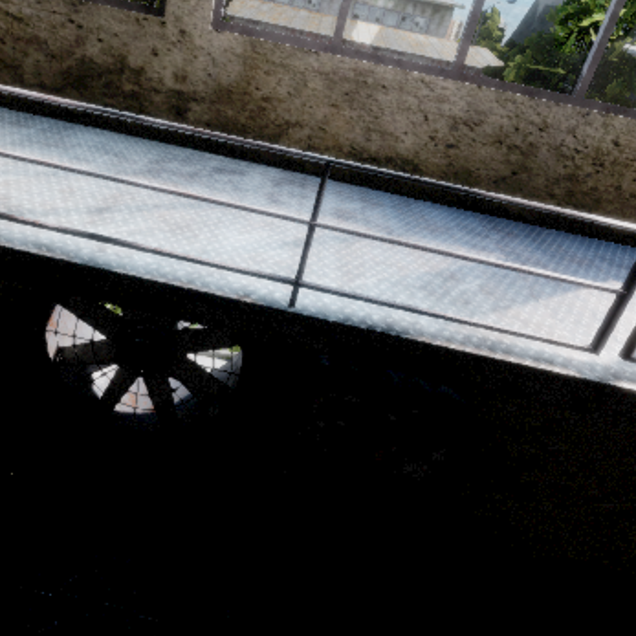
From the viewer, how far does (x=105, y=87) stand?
446 cm

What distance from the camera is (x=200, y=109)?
179 inches

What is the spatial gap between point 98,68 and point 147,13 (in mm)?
569

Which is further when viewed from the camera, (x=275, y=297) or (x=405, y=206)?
(x=405, y=206)

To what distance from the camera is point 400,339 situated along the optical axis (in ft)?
8.65

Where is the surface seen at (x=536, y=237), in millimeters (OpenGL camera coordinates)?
(1610, 616, -4674)

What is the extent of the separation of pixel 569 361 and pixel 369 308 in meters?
0.92

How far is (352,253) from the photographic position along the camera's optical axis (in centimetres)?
341

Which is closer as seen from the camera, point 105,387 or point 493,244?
point 493,244

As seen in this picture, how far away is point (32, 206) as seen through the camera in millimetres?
2894

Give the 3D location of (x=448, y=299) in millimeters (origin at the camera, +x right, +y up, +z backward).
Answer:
(650, 99, -3136)

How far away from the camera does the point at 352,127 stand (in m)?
4.63

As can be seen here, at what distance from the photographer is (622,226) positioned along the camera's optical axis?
2.43m

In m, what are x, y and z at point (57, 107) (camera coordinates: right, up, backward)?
(-2.13, 1.73, -4.53)

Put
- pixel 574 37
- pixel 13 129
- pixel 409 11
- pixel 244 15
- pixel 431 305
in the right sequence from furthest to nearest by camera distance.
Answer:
1. pixel 409 11
2. pixel 244 15
3. pixel 574 37
4. pixel 13 129
5. pixel 431 305

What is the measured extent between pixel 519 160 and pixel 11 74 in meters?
4.08

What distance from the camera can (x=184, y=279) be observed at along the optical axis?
2587mm

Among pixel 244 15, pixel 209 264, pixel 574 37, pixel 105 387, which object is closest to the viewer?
pixel 209 264

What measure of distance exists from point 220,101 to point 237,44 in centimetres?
43

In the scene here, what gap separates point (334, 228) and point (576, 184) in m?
3.16

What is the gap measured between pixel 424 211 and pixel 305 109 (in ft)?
3.99

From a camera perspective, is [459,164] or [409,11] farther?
[409,11]

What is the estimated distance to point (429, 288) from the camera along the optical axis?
3213mm
